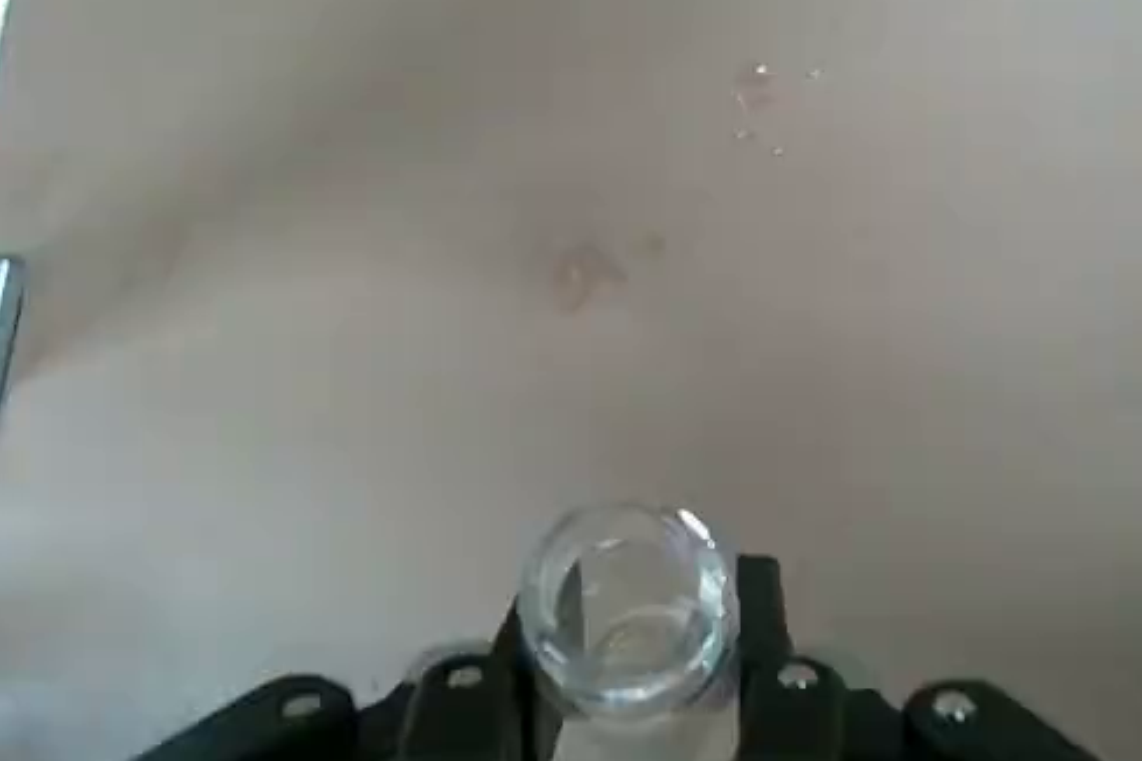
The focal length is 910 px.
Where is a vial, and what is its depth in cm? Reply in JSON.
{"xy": [643, 570], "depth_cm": 13.4}
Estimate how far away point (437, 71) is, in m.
0.376
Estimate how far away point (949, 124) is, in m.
0.340
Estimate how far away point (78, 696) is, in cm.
35.3
